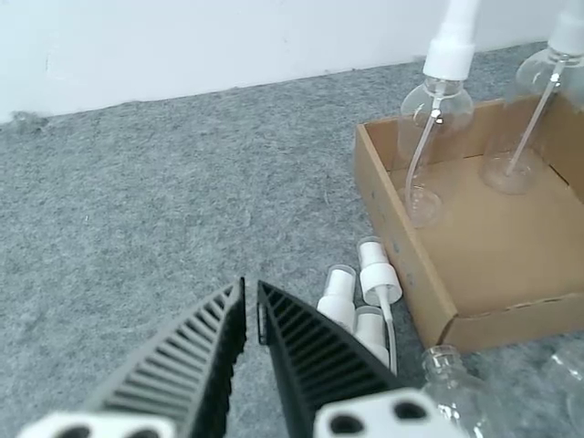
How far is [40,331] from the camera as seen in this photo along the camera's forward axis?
244 millimetres

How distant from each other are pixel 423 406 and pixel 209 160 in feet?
0.905

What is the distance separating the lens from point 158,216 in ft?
0.957

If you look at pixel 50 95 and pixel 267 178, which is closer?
pixel 267 178

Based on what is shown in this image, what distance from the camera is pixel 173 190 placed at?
0.306 meters

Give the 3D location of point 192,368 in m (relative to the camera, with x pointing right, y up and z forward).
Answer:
(-0.021, -0.031, 0.089)

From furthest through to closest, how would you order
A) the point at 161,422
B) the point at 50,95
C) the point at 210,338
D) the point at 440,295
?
the point at 50,95 > the point at 440,295 > the point at 210,338 > the point at 161,422

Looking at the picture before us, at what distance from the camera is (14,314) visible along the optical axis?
25.3 cm

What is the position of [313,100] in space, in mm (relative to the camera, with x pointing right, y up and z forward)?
(20, 108, 365)

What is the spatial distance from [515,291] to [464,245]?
42 mm

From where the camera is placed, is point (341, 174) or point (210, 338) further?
point (341, 174)

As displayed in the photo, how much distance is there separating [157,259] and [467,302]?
19.6 centimetres

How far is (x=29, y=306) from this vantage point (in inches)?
10.05

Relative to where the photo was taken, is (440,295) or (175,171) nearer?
(440,295)

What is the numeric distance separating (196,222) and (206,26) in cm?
21.6

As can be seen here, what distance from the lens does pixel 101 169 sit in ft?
1.074

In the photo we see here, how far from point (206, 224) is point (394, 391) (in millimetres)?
221

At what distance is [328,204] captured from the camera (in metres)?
0.289

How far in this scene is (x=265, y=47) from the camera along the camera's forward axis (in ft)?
1.357

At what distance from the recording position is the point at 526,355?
210 mm

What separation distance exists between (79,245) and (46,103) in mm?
226

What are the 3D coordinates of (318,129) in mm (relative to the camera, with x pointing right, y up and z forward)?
(22, 77, 337)

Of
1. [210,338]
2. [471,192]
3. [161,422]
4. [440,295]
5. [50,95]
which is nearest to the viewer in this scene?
[161,422]
